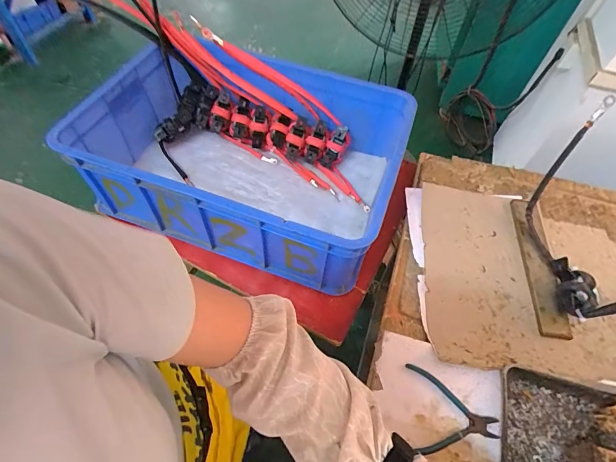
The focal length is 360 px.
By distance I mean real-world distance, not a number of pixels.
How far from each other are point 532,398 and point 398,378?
20.6 cm

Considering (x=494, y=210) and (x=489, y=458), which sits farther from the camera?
(x=494, y=210)

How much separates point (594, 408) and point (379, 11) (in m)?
1.29

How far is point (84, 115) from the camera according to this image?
67.5cm

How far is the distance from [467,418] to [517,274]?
1.027 ft

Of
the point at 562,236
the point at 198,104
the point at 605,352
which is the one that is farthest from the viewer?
the point at 198,104

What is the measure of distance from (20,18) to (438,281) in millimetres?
2677

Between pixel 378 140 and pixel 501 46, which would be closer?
pixel 378 140

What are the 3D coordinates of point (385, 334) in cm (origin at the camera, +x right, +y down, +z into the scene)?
(12.8, 17.1, 59.0)

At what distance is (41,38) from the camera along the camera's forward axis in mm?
2108

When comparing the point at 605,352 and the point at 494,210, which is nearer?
the point at 605,352

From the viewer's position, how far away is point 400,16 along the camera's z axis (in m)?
1.30

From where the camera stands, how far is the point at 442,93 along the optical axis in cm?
204.7

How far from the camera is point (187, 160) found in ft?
2.82

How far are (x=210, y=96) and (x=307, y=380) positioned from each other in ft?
2.45

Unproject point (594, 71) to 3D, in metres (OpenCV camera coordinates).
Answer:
(0.869, -0.484, 1.080)

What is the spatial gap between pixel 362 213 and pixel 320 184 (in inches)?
5.16

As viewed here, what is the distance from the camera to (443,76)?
2.00 meters

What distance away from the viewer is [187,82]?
87.4cm

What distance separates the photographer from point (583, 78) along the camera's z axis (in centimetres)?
116.0

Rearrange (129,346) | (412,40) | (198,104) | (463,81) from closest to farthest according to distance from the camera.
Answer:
(129,346) < (198,104) < (412,40) < (463,81)

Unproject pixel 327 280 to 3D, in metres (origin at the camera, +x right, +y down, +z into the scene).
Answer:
(0.037, 0.093, 0.680)

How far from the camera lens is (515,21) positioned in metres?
1.61
